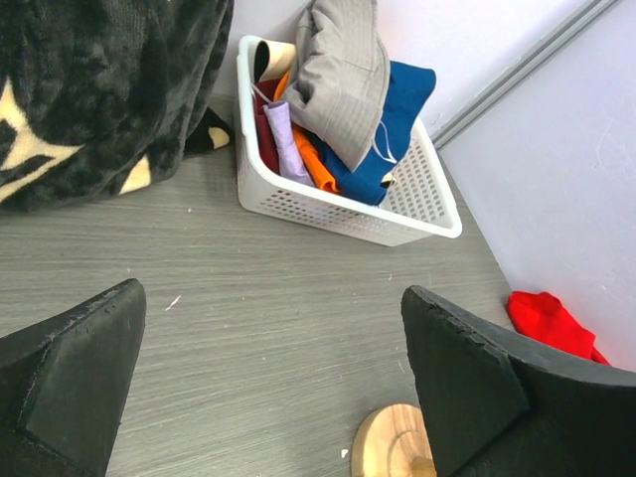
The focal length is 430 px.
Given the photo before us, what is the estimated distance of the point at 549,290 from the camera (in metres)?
0.835

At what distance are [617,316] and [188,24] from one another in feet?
2.600

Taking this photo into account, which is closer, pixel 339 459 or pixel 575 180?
pixel 339 459

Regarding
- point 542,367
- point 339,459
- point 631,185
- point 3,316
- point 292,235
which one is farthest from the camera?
point 631,185

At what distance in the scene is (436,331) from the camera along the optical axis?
119 mm

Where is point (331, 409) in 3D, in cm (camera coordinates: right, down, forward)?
(1.4, 19.0, 47.8)

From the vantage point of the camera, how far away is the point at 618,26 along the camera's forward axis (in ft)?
2.501

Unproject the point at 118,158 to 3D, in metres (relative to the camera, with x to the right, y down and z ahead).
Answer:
(-0.174, -0.070, 0.359)

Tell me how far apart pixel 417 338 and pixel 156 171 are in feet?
1.257

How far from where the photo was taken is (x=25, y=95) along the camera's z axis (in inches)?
9.71

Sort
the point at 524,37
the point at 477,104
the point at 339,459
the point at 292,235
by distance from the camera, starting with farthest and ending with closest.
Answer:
the point at 477,104 > the point at 524,37 > the point at 292,235 > the point at 339,459

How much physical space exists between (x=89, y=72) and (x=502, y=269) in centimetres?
82.5

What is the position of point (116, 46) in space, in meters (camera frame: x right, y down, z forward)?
(-0.140, -0.133, 0.285)

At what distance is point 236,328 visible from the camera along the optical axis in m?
0.458

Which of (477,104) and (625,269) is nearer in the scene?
(625,269)

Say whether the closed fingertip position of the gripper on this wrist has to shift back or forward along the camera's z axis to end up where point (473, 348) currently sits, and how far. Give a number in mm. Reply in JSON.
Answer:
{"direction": "back", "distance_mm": 51}

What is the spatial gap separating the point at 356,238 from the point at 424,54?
14.09 inches

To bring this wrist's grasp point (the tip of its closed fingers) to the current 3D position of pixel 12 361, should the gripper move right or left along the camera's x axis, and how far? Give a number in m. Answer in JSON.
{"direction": "left", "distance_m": 0.039}

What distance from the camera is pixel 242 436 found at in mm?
403

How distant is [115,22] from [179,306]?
0.876ft

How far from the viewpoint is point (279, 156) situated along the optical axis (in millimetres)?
520

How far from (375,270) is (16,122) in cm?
49.3

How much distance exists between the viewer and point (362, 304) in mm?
593

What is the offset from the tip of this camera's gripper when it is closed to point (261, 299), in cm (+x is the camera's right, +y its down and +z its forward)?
(-5.0, 5.3, 35.0)

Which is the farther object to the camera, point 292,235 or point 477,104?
point 477,104

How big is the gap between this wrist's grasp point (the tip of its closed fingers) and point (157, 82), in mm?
256

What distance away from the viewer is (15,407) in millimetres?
70
